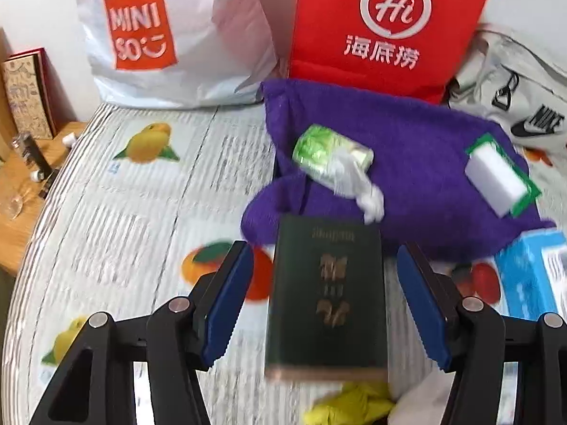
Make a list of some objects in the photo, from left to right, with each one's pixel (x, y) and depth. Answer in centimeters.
- green tissue pack: [313, 150]; 29.9 cm
- purple towel: [419, 147]; 37.3 cm

